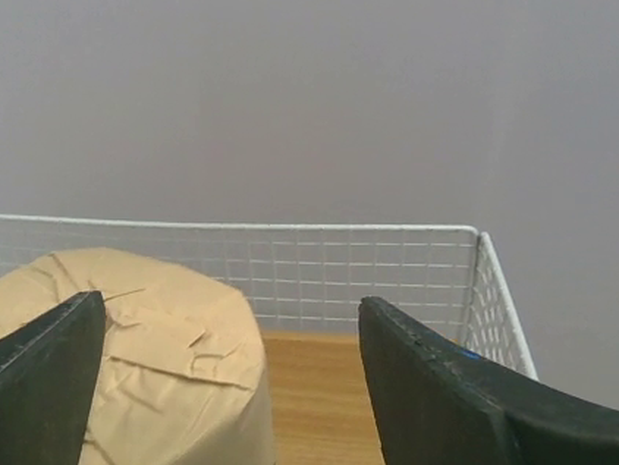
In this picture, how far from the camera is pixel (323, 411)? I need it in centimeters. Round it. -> 28 cm
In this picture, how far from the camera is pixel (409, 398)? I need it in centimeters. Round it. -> 11 cm
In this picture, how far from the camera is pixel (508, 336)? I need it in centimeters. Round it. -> 23 cm
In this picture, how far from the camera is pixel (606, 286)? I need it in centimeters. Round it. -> 41 cm
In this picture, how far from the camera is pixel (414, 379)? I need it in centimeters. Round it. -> 11 cm
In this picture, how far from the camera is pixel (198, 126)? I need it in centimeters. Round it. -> 37 cm
